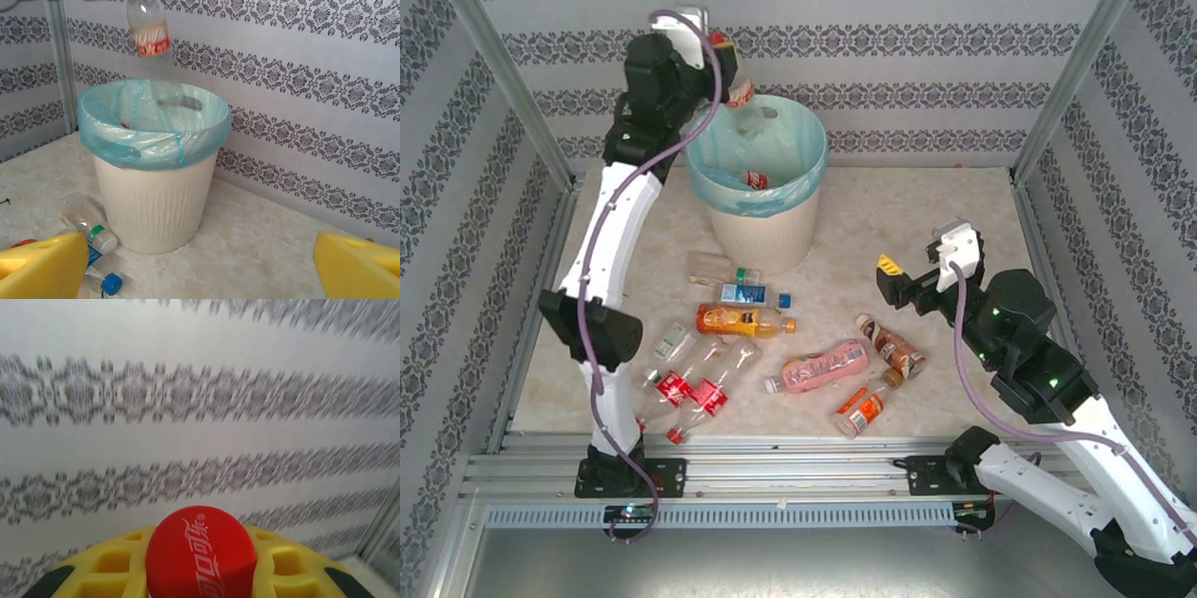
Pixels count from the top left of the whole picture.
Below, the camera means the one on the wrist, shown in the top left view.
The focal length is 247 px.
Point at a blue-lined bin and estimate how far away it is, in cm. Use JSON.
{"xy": [156, 188], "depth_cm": 39.9}
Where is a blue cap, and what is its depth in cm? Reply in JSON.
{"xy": [111, 285], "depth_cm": 41.1}
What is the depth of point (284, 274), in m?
0.51
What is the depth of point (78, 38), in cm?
78.8
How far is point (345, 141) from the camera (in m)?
0.57
